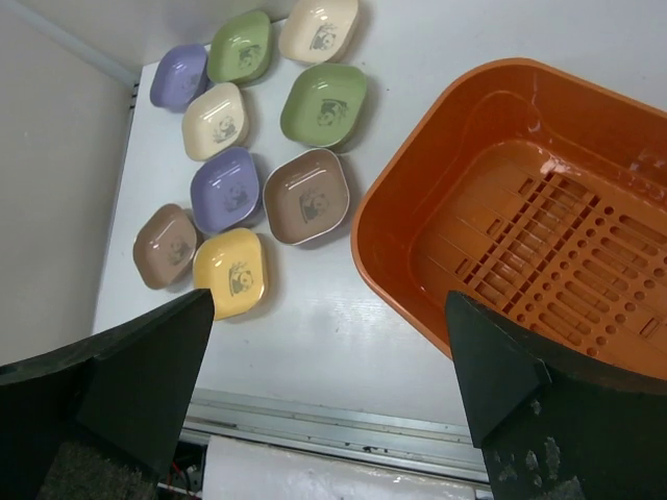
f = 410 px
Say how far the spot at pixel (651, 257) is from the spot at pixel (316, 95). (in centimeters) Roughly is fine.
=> The distance is about 54 cm.
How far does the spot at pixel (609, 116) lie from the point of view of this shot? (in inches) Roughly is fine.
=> It's roughly 15 in from the lens.
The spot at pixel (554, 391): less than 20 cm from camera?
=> Yes.
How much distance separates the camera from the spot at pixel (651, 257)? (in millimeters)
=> 444 mm.
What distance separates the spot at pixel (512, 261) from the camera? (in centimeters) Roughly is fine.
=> About 50 cm from the camera.
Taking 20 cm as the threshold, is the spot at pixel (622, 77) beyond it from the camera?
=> Yes.
